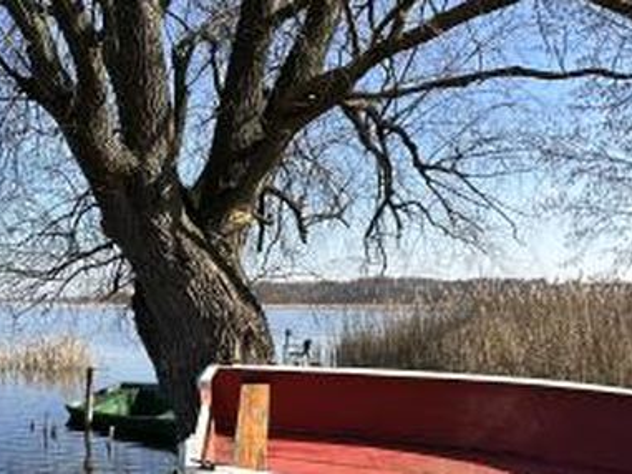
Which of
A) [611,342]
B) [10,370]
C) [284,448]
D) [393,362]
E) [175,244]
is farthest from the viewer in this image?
[10,370]

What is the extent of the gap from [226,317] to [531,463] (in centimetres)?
219

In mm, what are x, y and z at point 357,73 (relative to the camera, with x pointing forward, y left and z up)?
(8582, -247, 1000)

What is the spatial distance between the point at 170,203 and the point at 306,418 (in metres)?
1.76

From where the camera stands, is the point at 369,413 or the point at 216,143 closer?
the point at 369,413

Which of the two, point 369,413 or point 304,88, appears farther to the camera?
point 304,88

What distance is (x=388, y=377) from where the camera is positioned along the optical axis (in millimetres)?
7508

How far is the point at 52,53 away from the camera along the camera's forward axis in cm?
894

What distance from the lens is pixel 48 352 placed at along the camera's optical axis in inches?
1024

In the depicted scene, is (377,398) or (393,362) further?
(393,362)

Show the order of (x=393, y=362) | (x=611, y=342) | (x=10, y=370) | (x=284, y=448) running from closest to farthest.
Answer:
(x=284, y=448), (x=611, y=342), (x=393, y=362), (x=10, y=370)

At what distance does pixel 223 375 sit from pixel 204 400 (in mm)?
835

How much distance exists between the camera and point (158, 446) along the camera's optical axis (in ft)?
52.2

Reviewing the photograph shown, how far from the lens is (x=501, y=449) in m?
7.29

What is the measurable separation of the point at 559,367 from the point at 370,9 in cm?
685

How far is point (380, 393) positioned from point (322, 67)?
2.78 m

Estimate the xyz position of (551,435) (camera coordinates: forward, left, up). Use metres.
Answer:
(7.22, -1.17, -1.00)

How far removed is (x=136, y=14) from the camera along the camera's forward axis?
27.6ft

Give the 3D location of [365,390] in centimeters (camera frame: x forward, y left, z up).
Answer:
(753, -26, -82)

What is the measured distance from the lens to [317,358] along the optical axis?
2014 centimetres

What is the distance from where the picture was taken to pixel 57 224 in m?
12.5

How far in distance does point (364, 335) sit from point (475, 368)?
3090mm

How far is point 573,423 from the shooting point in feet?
23.5
